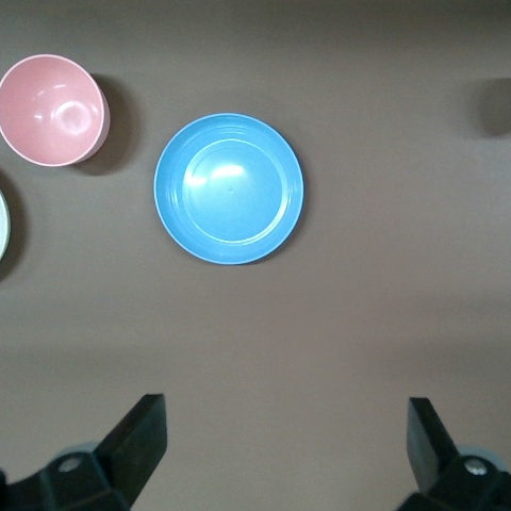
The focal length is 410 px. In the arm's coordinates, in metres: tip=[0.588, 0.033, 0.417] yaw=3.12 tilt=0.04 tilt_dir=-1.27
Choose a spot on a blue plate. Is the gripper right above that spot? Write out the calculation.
Blue plate: pixel (228, 180)
Going straight down, the gripper lands at: (311, 277)
Offset right in the image ≈ -0.111 m
Offset up in the image ≈ 0.136 m
Image right, in the arm's axes = (cos(yaw), sin(yaw)) = (cos(3.12), sin(3.12)) = (-1.000, 0.022)
Image up, in the arm's axes = (-sin(yaw), cos(yaw)) = (-0.022, -1.000)
Move = offset right × image right + offset up × image up = -0.111 × (-1.000, 0.022) + 0.136 × (-0.022, -1.000) = (0.108, -0.138) m
New position = tip + move = (0.588, 0.033) + (0.108, -0.138) = (0.696, -0.105) m
Length of the move = √(0.108² + (-0.138)²) = 0.175 m
Lined up (within 0.02 m)? 0.175 ≥ 0.02, so no
